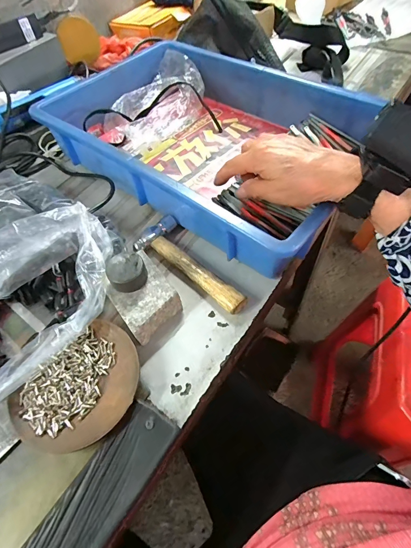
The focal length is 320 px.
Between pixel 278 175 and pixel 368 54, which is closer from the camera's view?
pixel 278 175

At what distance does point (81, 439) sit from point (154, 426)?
0.060 m

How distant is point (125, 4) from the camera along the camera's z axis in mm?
705

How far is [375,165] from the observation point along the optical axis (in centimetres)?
23.8

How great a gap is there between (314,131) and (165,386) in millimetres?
396

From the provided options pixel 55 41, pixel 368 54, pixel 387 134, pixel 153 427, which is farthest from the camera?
pixel 368 54

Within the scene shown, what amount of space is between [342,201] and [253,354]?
67.4 cm

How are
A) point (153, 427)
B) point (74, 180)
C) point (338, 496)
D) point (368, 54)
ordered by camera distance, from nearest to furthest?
point (153, 427) < point (338, 496) < point (74, 180) < point (368, 54)

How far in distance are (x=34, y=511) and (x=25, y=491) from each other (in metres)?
0.017

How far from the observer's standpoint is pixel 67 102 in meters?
0.476

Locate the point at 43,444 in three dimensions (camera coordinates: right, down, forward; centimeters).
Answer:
(-13.4, 14.1, 26.1)

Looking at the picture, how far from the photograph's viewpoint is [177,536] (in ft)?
2.400

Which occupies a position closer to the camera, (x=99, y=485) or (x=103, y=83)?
(x=99, y=485)

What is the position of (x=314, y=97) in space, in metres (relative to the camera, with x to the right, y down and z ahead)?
(0.154, -0.249, 0.447)

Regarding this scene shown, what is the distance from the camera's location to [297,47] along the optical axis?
655mm

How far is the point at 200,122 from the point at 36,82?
0.303 meters

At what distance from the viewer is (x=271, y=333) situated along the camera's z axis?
2.970ft

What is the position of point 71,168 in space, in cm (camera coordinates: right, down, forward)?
(-20.7, -16.2, 48.9)

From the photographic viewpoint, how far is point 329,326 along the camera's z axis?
0.981m

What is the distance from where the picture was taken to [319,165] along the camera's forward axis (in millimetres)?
269

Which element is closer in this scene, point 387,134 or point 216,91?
point 387,134

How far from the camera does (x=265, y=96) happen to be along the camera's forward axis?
0.496 metres

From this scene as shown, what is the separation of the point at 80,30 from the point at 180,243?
1.520 ft
